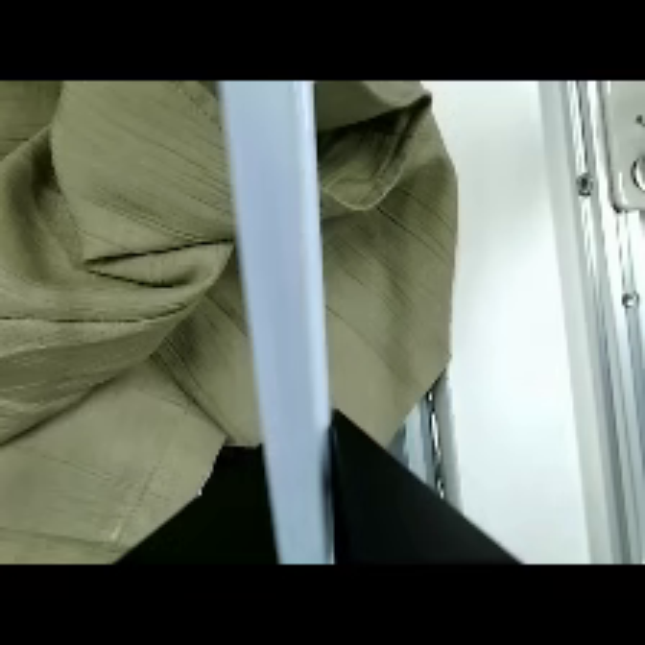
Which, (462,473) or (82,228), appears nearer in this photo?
(82,228)

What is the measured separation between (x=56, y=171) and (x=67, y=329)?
0.159 feet

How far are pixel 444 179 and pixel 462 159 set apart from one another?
0.077 feet

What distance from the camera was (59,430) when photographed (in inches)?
8.98

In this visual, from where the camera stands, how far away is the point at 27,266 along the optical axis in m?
0.203

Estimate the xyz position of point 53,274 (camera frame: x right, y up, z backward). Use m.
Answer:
(-0.073, 0.017, -0.204)

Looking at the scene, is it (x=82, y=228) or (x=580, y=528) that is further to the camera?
(x=580, y=528)

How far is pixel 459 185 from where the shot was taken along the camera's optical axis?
29.3 centimetres

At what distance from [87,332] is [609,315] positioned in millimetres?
225

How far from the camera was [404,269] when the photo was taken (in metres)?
0.282

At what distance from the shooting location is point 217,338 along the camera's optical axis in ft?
0.840

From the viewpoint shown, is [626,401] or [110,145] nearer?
[110,145]

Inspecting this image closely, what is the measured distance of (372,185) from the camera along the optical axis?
0.269 metres

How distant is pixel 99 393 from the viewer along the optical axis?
231 mm

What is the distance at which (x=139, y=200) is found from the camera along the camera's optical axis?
20.8 centimetres

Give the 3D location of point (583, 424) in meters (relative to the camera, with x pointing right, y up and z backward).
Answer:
(0.127, -0.041, -0.310)

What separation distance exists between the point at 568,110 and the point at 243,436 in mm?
201

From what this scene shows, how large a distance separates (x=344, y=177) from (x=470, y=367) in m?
0.098

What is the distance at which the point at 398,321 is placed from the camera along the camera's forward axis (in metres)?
0.283

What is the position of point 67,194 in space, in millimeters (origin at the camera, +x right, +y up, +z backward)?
(-69, 41, -206)

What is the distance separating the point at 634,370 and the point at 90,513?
0.772ft
